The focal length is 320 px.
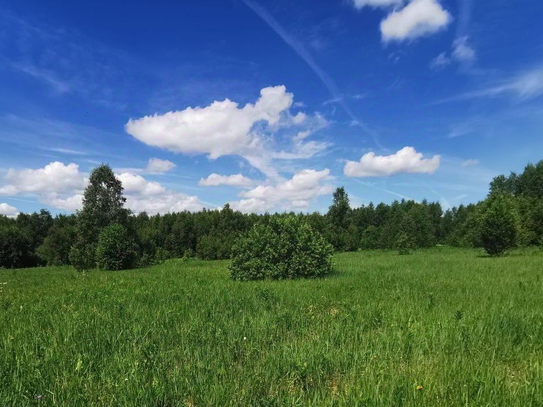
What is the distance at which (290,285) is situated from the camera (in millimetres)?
11687

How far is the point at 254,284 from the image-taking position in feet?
40.8

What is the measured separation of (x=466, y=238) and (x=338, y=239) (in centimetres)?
2161

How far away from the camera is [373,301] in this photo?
8345mm

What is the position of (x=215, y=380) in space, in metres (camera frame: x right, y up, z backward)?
(-0.63, -1.97, -3.55)

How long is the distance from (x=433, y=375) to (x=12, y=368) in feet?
17.1

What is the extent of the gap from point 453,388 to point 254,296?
5719 mm

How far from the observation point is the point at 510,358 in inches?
189

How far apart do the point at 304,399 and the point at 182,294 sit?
6.59 metres

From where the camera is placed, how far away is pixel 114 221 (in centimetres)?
4321

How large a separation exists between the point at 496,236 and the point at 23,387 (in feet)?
105

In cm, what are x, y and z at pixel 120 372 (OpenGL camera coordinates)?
(-186, -208, -381)

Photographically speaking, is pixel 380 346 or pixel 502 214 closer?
pixel 380 346

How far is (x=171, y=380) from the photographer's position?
364 cm

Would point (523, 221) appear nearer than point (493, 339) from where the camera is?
No

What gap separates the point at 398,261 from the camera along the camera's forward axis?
23.7 m

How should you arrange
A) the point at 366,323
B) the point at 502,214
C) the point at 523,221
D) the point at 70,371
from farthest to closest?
the point at 523,221 → the point at 502,214 → the point at 366,323 → the point at 70,371

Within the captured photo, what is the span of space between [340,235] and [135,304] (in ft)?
209

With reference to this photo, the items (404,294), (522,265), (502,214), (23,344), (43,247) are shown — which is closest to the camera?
(23,344)

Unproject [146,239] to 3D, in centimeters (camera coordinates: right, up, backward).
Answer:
(-2106, -607, -5245)

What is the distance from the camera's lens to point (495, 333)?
559 centimetres

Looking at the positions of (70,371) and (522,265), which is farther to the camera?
(522,265)

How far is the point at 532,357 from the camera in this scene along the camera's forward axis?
475 cm
